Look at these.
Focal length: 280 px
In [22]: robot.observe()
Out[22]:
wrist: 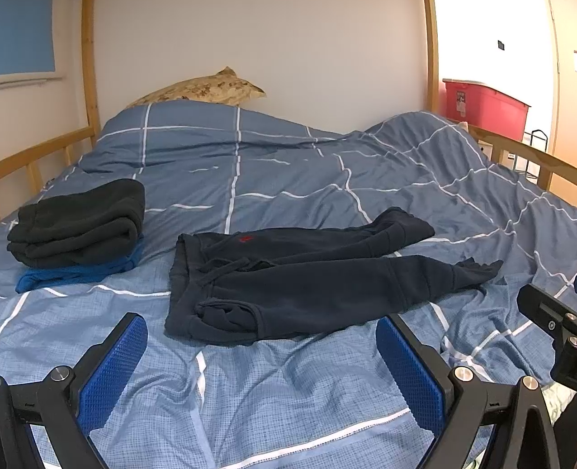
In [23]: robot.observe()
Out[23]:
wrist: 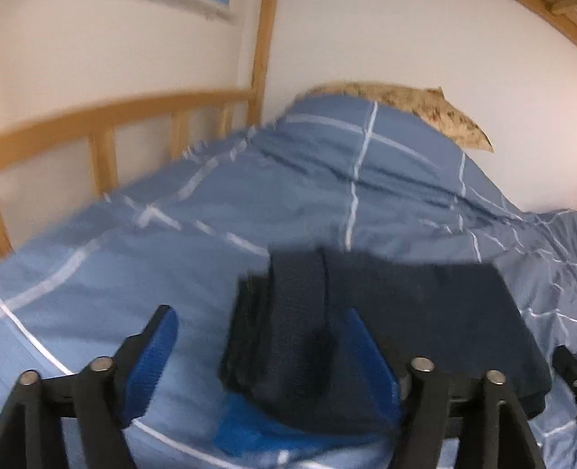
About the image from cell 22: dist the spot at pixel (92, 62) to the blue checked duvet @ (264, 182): 1284 millimetres.
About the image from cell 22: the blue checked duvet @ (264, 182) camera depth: 691 millimetres.
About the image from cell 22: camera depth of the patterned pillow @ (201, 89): 932 millimetres.
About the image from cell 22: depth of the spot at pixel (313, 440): 181 millimetres.
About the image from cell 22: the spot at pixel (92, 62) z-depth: 997 millimetres.
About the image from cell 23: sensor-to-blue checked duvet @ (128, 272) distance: 317 millimetres.
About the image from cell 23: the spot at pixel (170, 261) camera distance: 354 millimetres.
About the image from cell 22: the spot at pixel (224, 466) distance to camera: 161 millimetres.
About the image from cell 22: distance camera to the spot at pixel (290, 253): 448 millimetres.
